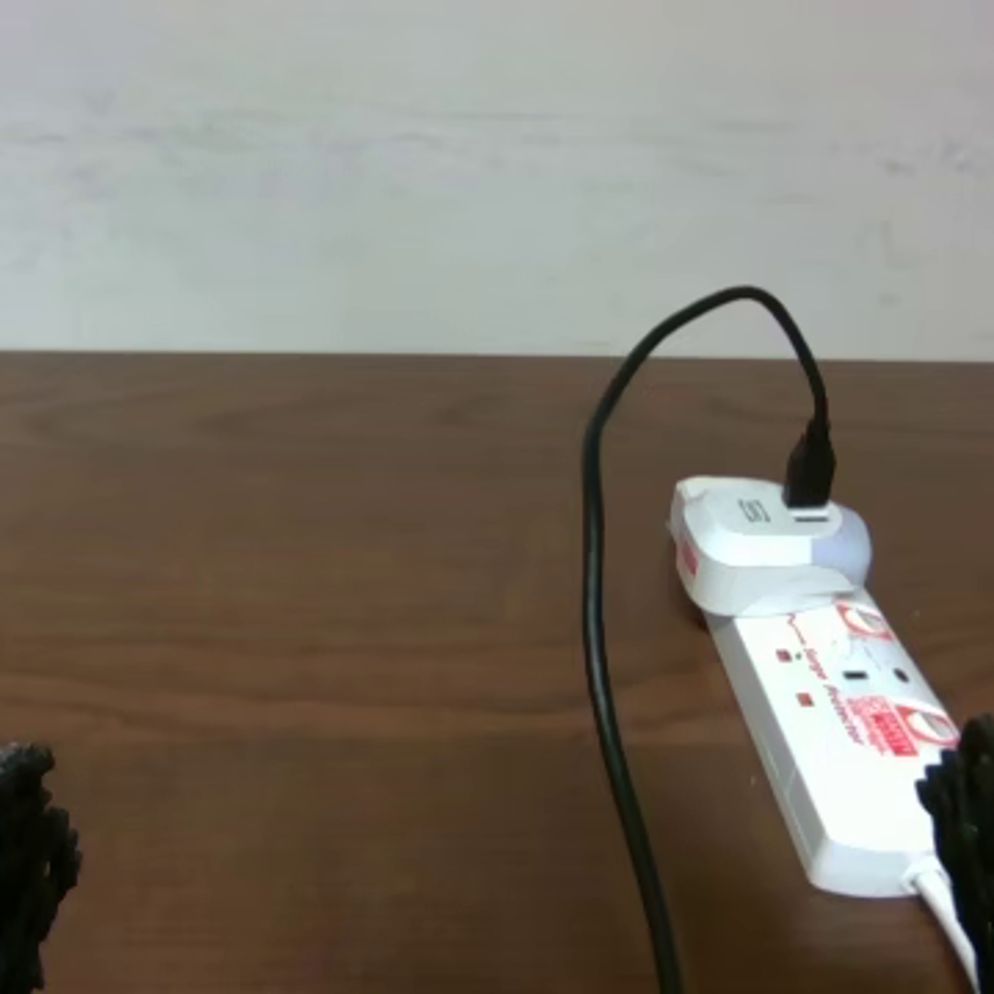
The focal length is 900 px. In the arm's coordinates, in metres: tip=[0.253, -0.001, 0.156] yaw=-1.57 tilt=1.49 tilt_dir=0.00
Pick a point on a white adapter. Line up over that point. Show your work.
White adapter: pixel (755, 534)
Going straight down, the gripper lands: below the image
Offset right in the image ≈ 0.106 m
Offset up in the image ≈ 0.221 m
Image right, in the arm's axes = (cos(yaw), sin(yaw)) = (cos(-1.57), sin(-1.57)) = (0.001, -1.000)
Image up, in the arm's axes = (-sin(yaw), cos(yaw)) = (1.000, 0.001)
Move = offset right × image right + offset up × image up = 0.106 × (0.001, -1.000) + 0.221 × (1.000, 0.001) = (0.221, -0.106) m
New position = tip + move = (0.253, -0.001) + (0.221, -0.106) = (0.474, -0.107) m
Length of the move = √(0.221² + (-0.106)²) = 0.245 m
Lined up before moving (within 0.02 m)? 0.245 ≥ 0.02, so no
